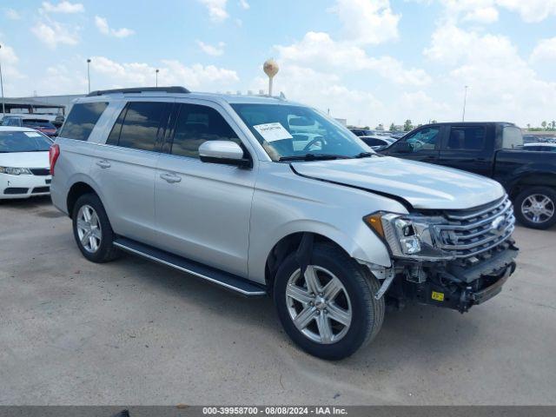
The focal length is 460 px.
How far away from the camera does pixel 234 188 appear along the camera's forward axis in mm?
3799

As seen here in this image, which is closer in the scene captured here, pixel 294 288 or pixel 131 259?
pixel 294 288

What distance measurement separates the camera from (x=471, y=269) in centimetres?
318

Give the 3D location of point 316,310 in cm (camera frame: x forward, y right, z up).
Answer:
(338, 28, -74)

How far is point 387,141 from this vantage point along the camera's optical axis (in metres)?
19.3

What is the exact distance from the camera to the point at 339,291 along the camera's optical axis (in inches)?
128

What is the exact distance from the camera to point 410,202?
300cm

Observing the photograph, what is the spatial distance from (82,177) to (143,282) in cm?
147

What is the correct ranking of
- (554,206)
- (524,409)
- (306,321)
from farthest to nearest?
(554,206) → (306,321) → (524,409)

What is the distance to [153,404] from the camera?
9.42 feet

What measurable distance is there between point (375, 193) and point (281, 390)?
1.44 meters

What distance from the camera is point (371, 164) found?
3936 mm

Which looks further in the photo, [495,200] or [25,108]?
[25,108]

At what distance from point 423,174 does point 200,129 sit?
2.01m

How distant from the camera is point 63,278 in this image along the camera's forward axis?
496 centimetres

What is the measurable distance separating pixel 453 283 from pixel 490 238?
21.3 inches

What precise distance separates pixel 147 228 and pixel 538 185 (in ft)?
22.4

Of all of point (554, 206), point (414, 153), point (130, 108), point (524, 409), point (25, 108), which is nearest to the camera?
point (524, 409)

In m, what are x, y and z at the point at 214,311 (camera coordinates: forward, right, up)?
(4.21, -0.58, -0.93)

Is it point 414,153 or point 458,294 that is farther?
point 414,153

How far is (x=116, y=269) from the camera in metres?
5.28

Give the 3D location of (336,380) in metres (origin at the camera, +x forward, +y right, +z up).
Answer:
(3.17, 0.40, -1.18)

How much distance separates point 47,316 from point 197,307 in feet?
4.24
